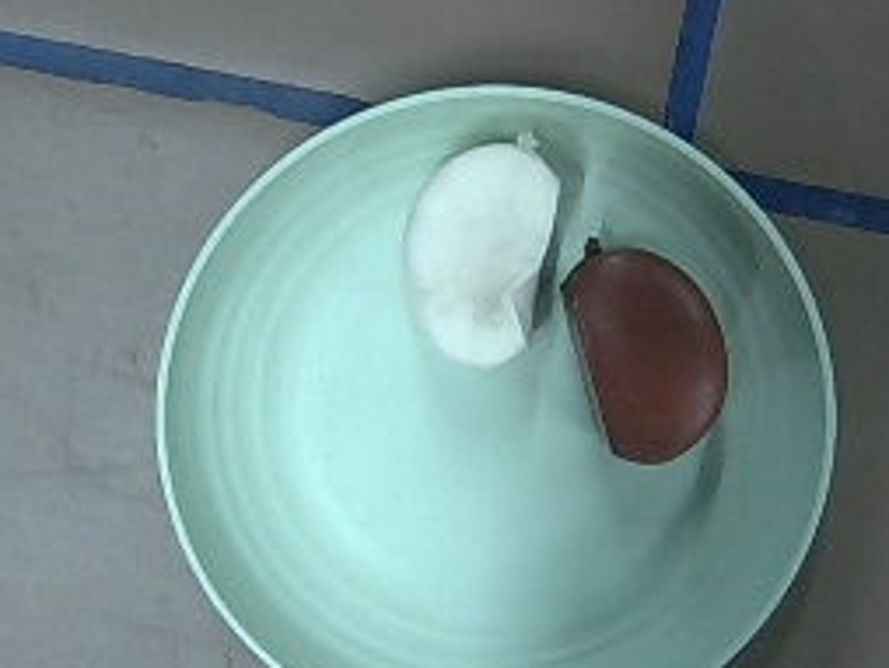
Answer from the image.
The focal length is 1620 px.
The photo shows the white bun near (484, 253), relative to the brown bun near (652, 358), on the left.
Looking at the image, the white bun near (484, 253) is positioned relative to the brown bun near (652, 358) in this vertical direction: up.
